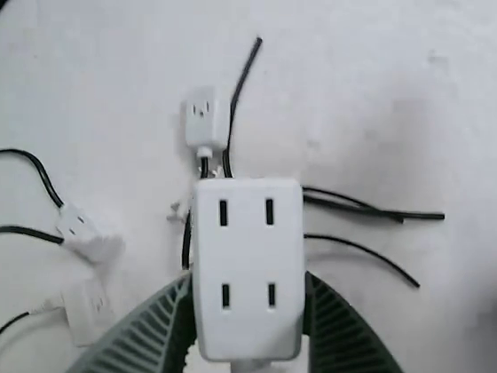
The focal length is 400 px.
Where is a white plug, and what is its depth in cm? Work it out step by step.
Pixel: (207, 113)
Edges: (207, 86), (207, 156)
Apparent span = 156 - 86 = 70 px
Real span ≈ 5.0 cm
Distance = focal length × real span / apparent span = 400 × 5.0 / 70 = 28.6 cm
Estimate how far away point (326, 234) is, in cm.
28.6
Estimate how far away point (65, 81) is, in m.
0.32
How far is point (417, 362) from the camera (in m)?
0.28
